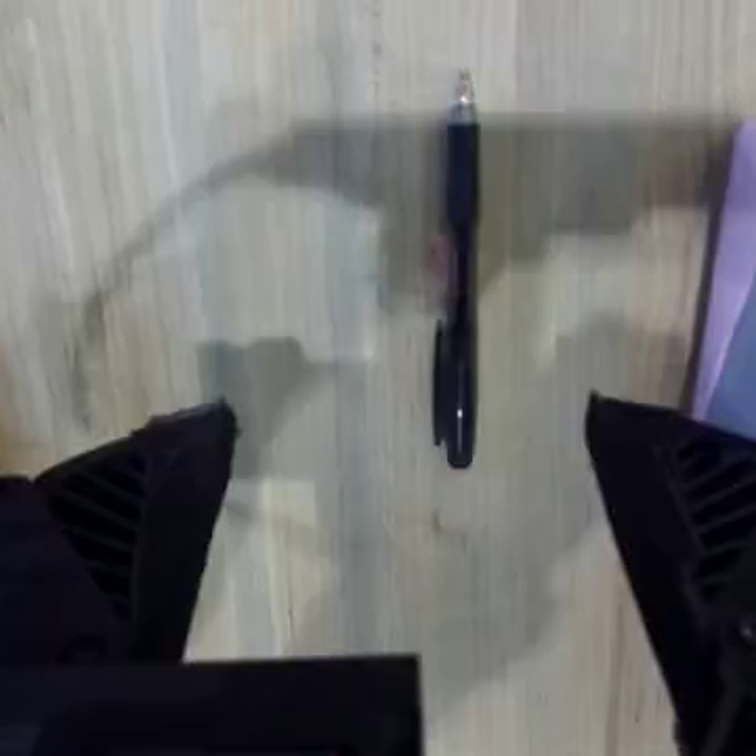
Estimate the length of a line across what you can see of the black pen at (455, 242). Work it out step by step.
Physical size ≈ 14.0 cm
Edges: (453, 467), (457, 82)
Apparent size = √((457 - 453)² + (467 - 82)²) = 385 px
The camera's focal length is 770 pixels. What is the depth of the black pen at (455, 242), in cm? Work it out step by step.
Distance = focal length × physical size / apparent size = 770 × 14.0 / 385 = 28.0 cm
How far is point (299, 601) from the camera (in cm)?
32.8
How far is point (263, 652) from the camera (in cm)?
33.6
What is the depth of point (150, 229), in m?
0.284
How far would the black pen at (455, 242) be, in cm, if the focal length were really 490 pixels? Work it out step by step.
Distance = focal length × physical size / apparent size = 490 × 14.0 / 385 = 17.8 cm
